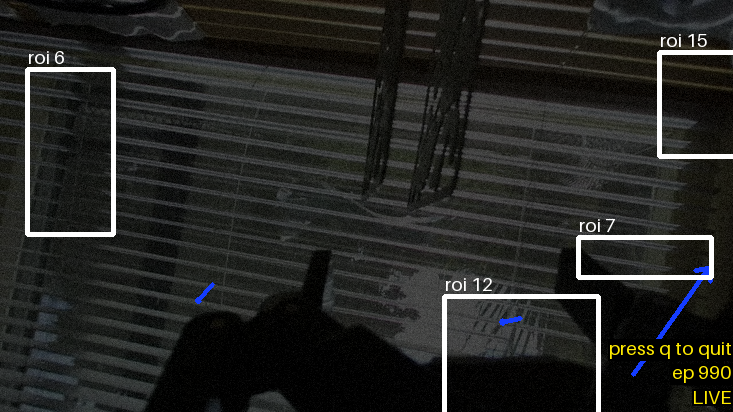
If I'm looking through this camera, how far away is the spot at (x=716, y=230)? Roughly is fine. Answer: 41 cm
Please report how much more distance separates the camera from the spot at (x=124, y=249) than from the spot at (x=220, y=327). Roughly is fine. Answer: 40 cm
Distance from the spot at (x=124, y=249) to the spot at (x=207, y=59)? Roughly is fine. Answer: 25 cm
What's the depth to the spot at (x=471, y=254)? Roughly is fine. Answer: 46 cm
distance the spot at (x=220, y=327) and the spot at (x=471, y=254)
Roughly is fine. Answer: 38 cm
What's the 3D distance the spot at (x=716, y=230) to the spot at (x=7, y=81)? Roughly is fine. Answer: 81 cm
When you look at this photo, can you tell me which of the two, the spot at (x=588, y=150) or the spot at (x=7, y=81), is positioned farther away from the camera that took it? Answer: the spot at (x=7, y=81)
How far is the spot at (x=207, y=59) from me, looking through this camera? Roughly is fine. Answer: 48 cm
